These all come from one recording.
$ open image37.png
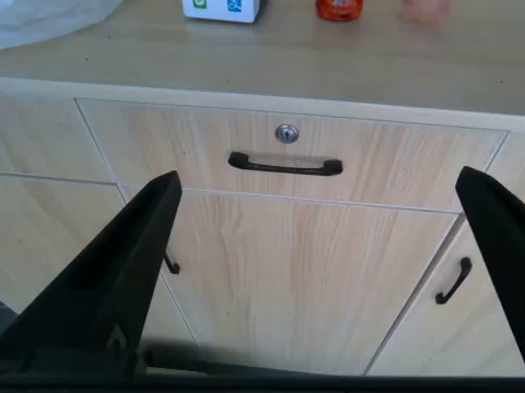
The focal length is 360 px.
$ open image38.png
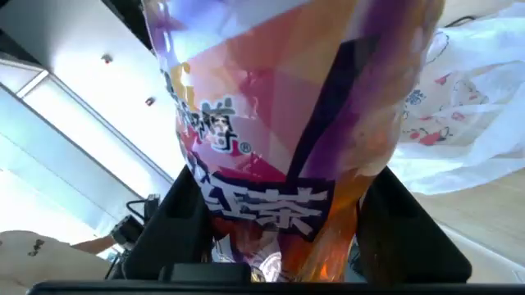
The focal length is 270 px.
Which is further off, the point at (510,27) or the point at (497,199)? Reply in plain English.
Of the pair the point at (510,27) and the point at (497,199), the one farther out is the point at (510,27).
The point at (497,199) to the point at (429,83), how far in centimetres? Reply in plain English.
In the real scene, the point at (497,199) and the point at (429,83) are separated by 24.4 cm, point to point.
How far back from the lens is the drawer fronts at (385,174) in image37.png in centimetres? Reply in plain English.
The drawer fronts at (385,174) in image37.png appears at a camera distance of 37.3 cm.
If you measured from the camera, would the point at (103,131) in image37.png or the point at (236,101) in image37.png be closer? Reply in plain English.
Comparing the point at (103,131) in image37.png and the point at (236,101) in image37.png, the smaller distance from the camera belongs to the point at (236,101) in image37.png.
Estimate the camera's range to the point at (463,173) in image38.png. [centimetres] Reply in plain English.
The range from the camera to the point at (463,173) in image38.png is 28.9 cm.
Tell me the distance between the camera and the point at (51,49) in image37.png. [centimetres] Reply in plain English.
The depth of the point at (51,49) in image37.png is 38.5 cm.
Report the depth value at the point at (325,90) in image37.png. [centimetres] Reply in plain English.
The point at (325,90) in image37.png appears at a camera distance of 32.8 cm.
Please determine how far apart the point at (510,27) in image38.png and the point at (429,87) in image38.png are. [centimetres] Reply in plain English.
The distance of the point at (510,27) in image38.png from the point at (429,87) in image38.png is about 12.6 cm.
